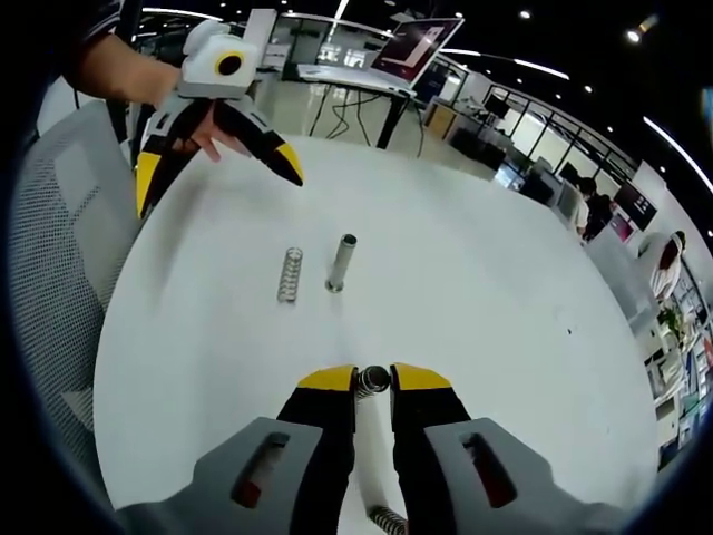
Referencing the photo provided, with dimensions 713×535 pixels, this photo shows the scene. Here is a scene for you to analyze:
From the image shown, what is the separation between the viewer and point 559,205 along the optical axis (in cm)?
178.6

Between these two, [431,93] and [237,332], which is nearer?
[237,332]

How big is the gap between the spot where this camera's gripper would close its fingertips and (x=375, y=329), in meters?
0.066

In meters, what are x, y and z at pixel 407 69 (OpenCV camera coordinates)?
(0.100, -0.471, 0.422)

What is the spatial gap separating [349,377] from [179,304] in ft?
0.507

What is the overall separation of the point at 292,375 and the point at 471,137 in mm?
5244

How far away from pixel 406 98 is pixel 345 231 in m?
0.395

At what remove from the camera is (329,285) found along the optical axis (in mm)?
207

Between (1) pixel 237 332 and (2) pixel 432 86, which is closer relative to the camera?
(1) pixel 237 332

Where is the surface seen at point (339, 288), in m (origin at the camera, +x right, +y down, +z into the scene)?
(-0.024, 0.021, 0.205)

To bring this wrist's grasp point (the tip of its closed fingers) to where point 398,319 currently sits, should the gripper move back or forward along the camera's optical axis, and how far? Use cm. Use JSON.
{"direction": "forward", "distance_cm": 7.8}

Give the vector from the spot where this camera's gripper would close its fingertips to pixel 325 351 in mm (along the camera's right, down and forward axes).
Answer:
(-34, 3, 39)

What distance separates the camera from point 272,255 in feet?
0.689

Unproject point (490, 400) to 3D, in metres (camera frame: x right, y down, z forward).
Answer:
(0.113, 0.124, 0.167)

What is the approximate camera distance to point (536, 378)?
0.193 m

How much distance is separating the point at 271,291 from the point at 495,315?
240 mm

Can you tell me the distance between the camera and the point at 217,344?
0.140 meters

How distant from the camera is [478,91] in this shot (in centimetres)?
404.9

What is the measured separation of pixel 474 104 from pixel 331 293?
5816 millimetres

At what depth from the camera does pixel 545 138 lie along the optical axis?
138.50 inches

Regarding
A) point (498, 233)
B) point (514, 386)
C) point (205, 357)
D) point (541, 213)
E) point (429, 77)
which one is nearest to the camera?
point (205, 357)

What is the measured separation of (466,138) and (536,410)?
202.83 inches

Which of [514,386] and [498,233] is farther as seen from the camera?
[498,233]

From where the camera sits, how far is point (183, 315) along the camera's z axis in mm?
142

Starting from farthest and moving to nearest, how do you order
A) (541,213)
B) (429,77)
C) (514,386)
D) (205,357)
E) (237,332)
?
(429,77) → (541,213) → (514,386) → (237,332) → (205,357)

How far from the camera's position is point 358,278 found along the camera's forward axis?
0.733 feet

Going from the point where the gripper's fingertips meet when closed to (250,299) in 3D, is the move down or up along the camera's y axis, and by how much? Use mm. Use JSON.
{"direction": "up", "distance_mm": 33}
